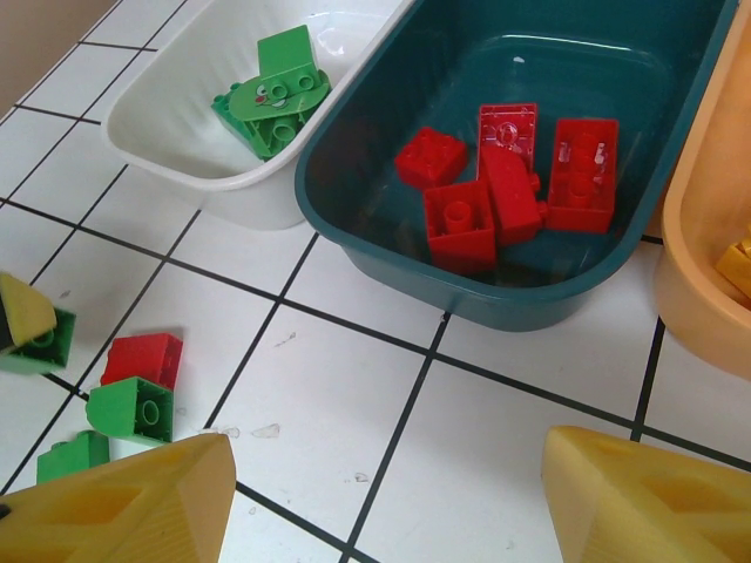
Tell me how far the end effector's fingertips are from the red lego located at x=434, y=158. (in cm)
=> 21.7 cm from the fingertips.
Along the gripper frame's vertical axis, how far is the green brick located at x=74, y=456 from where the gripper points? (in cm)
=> Shift 12.0 cm down.
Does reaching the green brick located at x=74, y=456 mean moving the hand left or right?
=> Left, as far as I can tell.
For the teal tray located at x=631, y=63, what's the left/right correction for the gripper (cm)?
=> Roughly 16.4 cm right.
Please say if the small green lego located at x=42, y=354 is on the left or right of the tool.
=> Left!
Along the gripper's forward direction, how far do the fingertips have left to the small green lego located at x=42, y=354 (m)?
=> 0.123 m ahead.
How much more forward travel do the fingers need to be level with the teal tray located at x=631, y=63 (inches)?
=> 10.4 in along the approach axis.
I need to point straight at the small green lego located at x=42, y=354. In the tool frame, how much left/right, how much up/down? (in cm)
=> Go 17.0 cm left and 6.2 cm down.
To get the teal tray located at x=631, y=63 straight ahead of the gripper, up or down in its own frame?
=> Go up.
